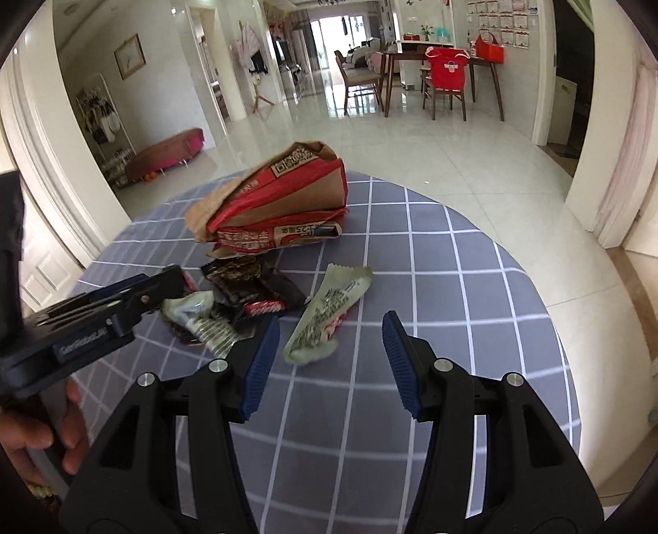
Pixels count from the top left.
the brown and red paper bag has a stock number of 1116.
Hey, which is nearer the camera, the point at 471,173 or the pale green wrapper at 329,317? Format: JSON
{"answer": "pale green wrapper at 329,317"}
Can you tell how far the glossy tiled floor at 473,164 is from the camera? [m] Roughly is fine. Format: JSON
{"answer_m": 1.5}
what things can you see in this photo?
there's a brown and red paper bag and some crumpled wrappers on a round table, black grippers with blue tips, and a room behind with chairs, a dining table and a red bag.
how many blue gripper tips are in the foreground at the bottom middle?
two of them
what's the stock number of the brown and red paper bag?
the paper bag's stock number is 1116.
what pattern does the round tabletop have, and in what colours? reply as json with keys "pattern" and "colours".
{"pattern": "grid", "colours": ["grey", "white"]}
